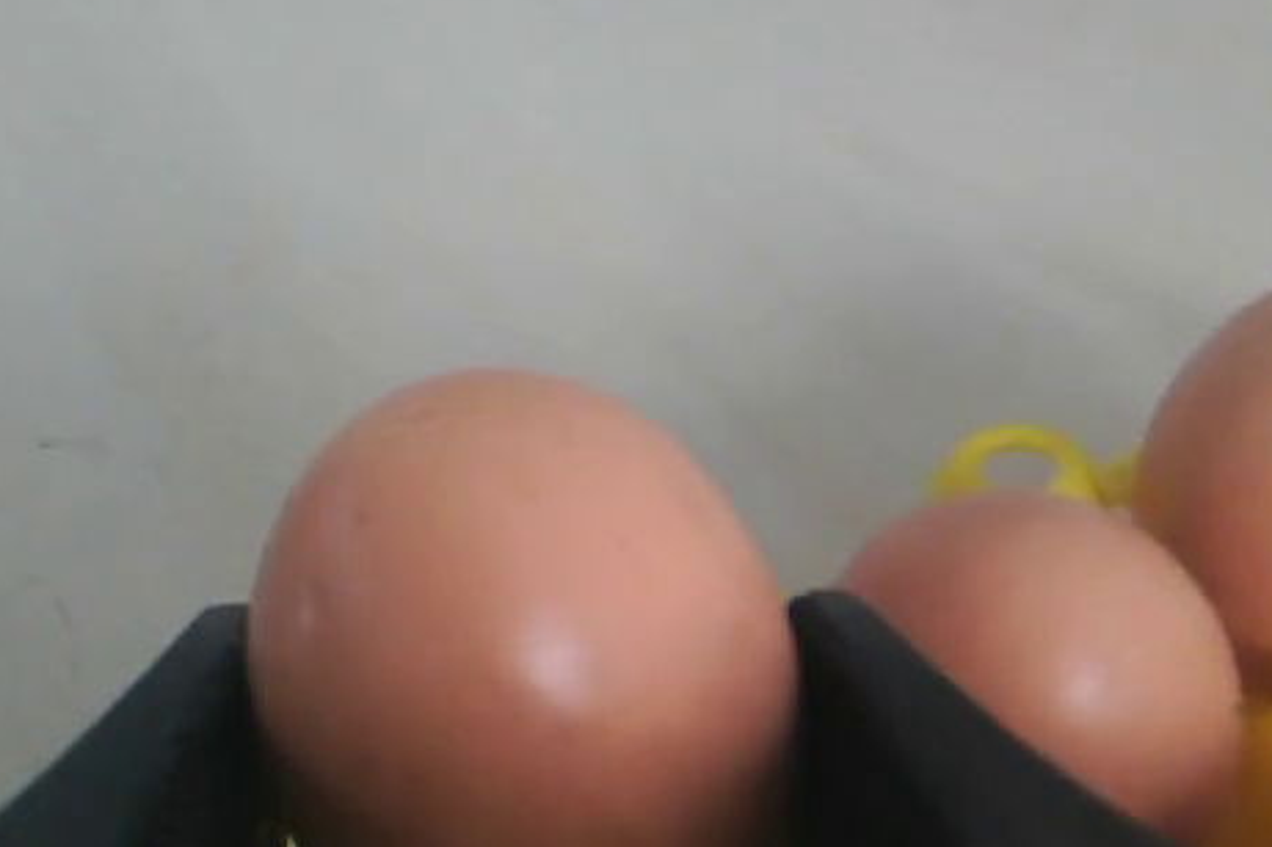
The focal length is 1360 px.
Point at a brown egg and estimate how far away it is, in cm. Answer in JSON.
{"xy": [522, 652], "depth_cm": 9.0}
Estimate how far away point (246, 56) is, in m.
0.417
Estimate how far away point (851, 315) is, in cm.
26.9
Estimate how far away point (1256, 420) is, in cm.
14.6
